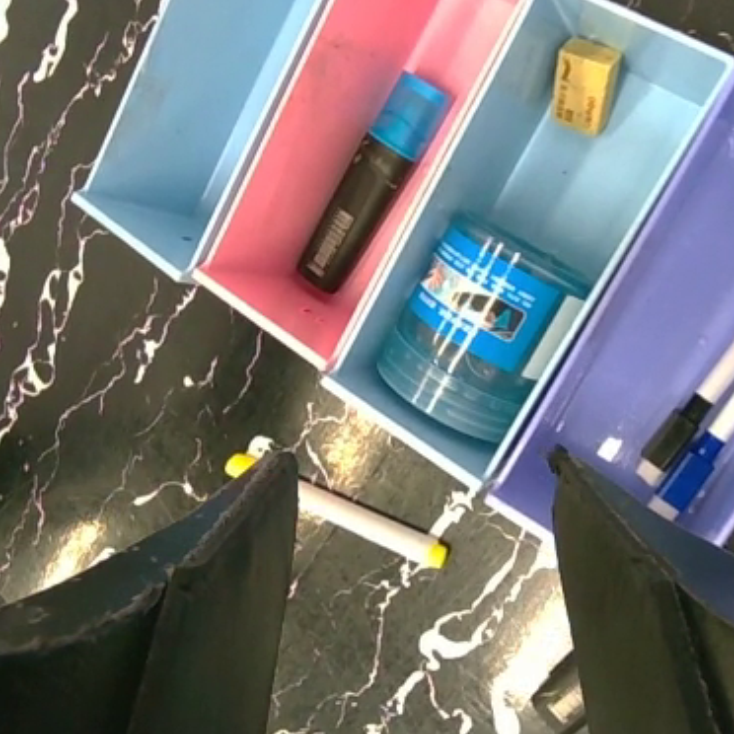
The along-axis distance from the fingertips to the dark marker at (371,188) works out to 207 millimeters.
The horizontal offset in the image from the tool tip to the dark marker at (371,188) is 23 millimeters left.
